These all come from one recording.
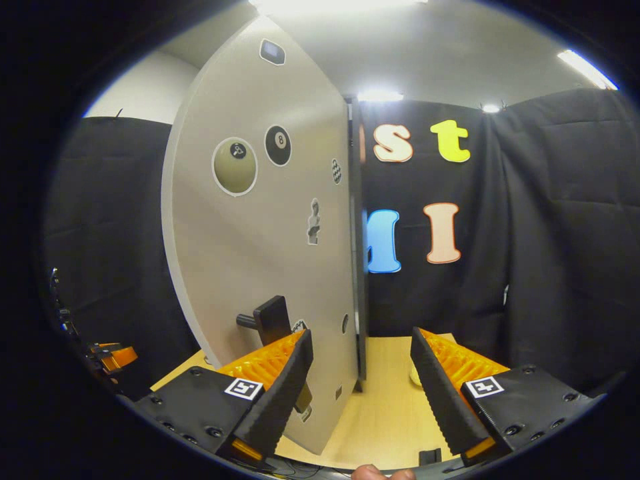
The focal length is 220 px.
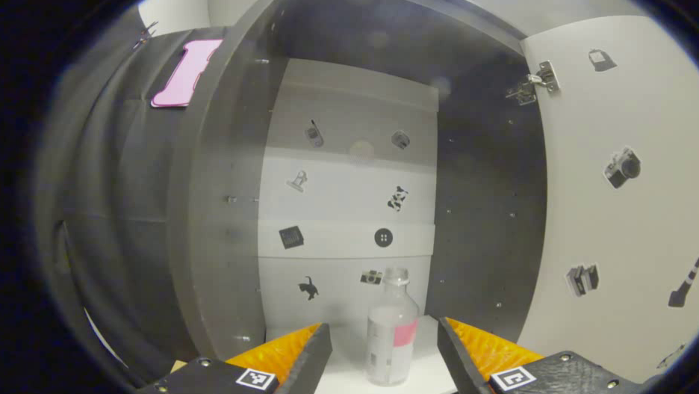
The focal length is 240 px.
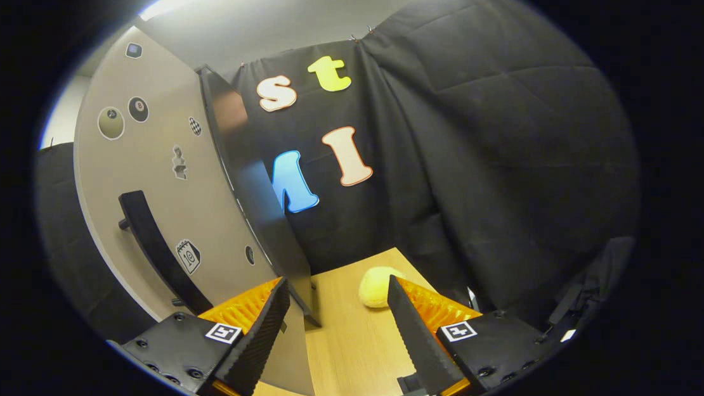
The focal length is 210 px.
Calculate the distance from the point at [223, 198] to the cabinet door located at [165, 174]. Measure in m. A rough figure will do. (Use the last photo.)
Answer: 0.16 m
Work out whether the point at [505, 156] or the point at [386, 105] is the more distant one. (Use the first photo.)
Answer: The point at [386, 105]
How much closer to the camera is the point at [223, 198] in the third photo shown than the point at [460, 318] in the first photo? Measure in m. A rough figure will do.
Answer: 0.44 m
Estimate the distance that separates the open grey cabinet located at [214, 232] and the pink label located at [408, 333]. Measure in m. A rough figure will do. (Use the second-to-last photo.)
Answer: 0.24 m
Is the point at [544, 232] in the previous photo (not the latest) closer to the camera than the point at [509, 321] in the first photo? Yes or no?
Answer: Yes
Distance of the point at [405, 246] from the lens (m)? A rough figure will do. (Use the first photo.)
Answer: 0.83 m
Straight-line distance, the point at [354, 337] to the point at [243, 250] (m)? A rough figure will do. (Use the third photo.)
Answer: 0.52 m
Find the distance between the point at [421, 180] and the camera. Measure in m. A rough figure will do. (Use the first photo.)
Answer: 0.81 m
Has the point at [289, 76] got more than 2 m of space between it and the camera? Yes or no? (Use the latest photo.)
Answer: No
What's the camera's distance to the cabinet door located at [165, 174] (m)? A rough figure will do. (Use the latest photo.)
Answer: 0.18 m
